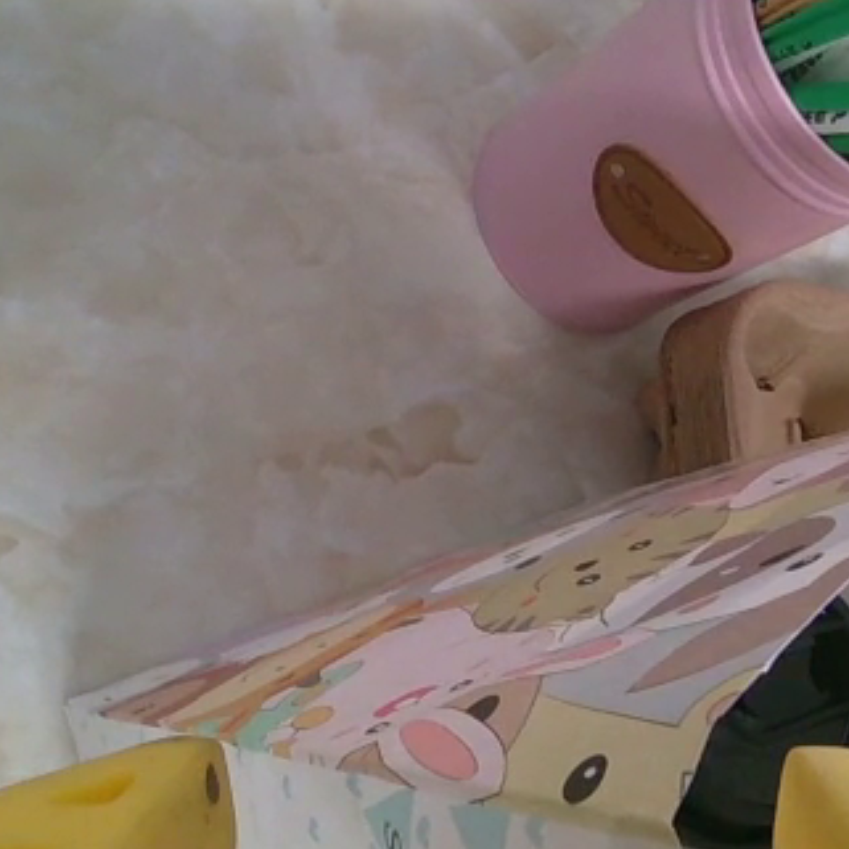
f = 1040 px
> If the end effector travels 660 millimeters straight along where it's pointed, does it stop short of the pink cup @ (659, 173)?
No
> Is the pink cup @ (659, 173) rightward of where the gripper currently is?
Yes
